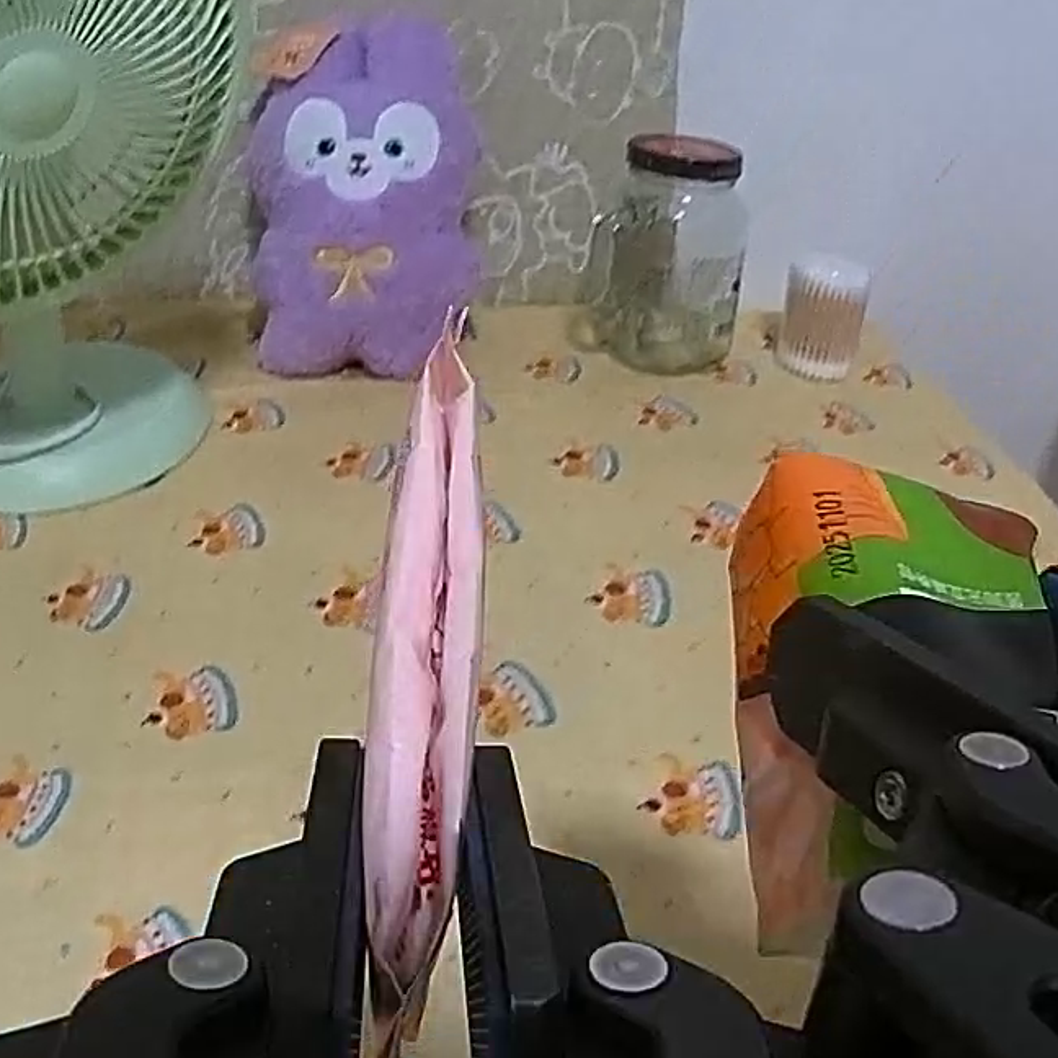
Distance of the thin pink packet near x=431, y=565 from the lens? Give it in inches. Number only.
4.2
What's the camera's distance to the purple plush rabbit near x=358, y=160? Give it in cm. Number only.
55.7
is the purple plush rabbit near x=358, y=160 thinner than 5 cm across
no
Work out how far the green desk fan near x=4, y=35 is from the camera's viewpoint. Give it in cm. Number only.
32.9
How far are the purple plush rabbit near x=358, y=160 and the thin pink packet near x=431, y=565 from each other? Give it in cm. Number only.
49.7
